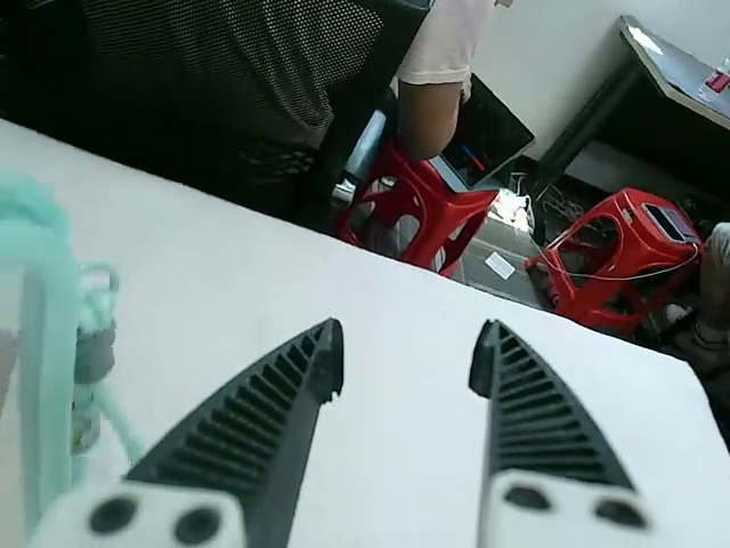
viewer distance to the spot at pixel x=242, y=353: 35.6 centimeters.
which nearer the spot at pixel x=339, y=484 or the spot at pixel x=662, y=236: The spot at pixel x=339, y=484.
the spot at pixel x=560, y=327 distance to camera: 54.2 centimeters.
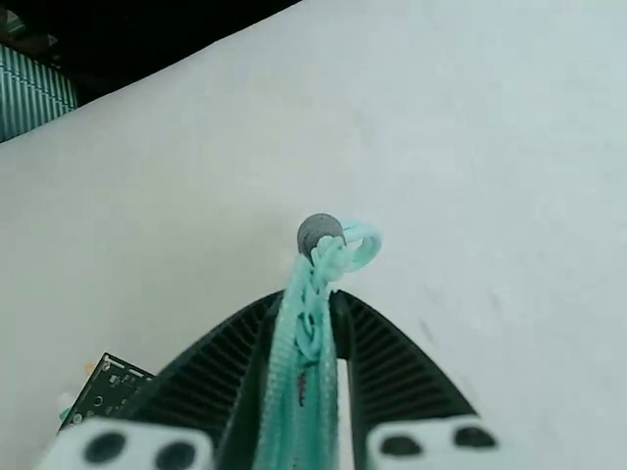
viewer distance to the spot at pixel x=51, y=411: 34.8 centimeters.
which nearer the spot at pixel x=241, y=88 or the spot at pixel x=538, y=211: The spot at pixel x=538, y=211.
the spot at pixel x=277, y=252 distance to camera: 32.4 centimeters.
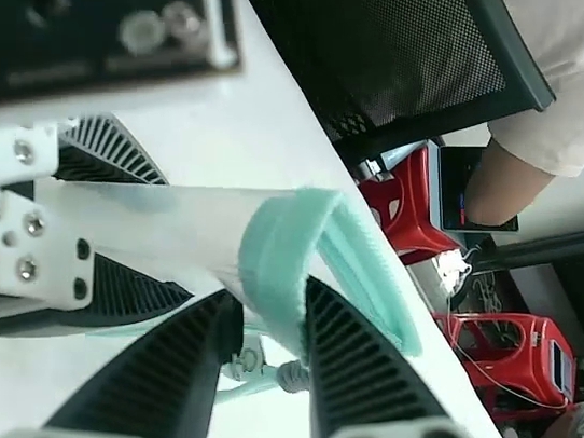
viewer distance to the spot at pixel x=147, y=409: 8.8 centimeters.
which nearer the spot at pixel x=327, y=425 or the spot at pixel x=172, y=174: The spot at pixel x=327, y=425.
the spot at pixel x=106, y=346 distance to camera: 30.6 centimeters.
